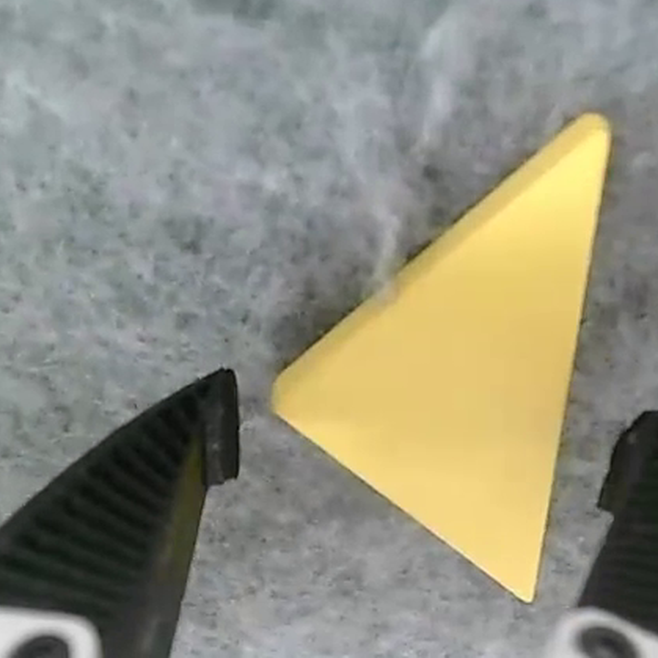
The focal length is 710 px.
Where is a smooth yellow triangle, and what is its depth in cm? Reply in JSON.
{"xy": [434, 391], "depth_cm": 11.7}
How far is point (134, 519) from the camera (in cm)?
9.2
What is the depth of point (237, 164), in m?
0.116
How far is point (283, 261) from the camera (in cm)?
12.3
